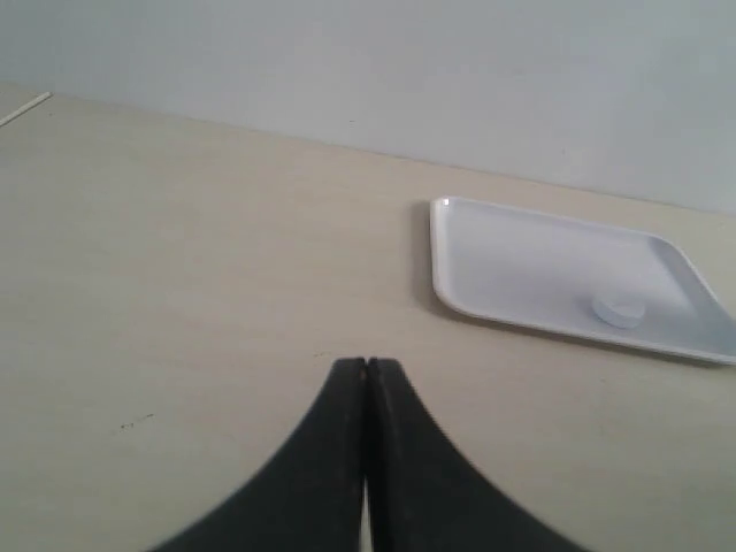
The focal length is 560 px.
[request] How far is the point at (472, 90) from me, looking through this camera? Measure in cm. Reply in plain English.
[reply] The camera sees the point at (472, 90) at a depth of 62.7 centimetres.
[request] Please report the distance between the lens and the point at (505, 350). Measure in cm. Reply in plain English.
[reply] The range from the camera to the point at (505, 350) is 41.3 centimetres.
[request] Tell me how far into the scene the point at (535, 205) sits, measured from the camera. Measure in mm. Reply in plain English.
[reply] The point at (535, 205) sits 629 millimetres from the camera.
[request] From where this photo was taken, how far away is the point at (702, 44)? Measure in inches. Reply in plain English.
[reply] Looking through the camera, the point at (702, 44) is about 23.0 inches away.
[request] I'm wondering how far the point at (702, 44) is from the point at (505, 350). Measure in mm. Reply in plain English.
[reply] The Euclidean distance from the point at (505, 350) to the point at (702, 44) measures 409 millimetres.
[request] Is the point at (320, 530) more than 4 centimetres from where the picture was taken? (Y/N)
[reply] Y
